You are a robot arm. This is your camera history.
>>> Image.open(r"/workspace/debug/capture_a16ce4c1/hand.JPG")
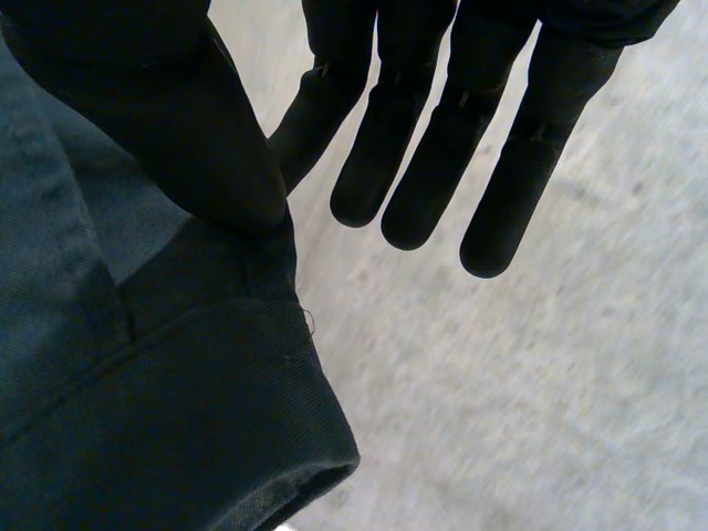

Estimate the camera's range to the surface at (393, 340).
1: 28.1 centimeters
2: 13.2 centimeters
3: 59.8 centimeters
3
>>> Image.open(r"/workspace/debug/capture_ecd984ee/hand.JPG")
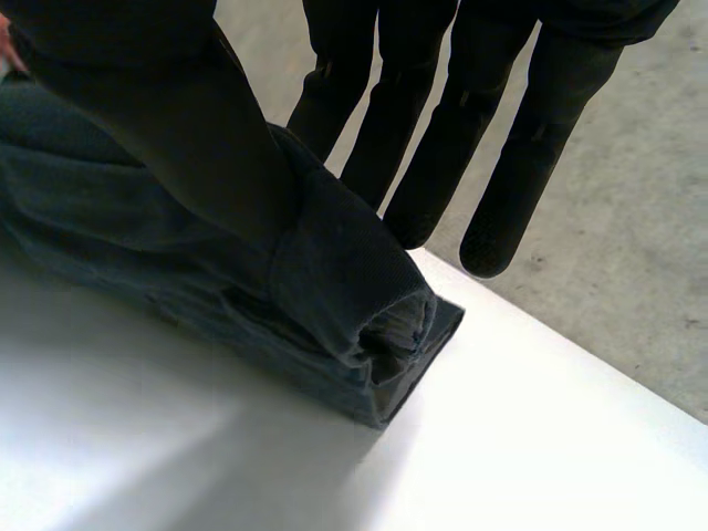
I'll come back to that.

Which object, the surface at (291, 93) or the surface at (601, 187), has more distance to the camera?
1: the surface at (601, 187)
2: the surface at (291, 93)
2
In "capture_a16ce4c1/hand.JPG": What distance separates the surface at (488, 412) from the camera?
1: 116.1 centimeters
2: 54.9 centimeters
2
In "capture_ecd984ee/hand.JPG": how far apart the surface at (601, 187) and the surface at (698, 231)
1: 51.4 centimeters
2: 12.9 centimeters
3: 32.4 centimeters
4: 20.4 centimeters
2
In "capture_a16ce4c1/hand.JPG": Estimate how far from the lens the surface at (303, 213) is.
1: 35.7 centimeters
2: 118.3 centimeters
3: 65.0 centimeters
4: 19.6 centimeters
3
